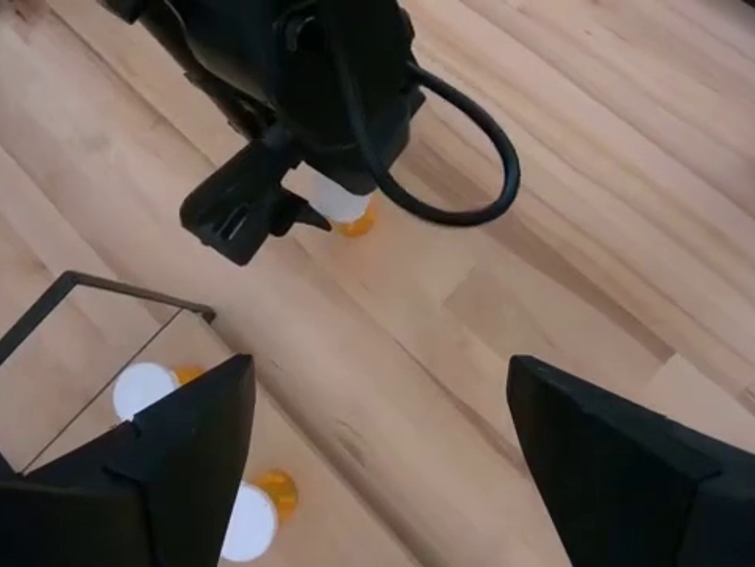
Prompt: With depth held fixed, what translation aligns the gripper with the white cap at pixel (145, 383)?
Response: left by 13.8 cm and down by 12.1 cm

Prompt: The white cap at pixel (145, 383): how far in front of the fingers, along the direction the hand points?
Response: approx. 19.5 cm

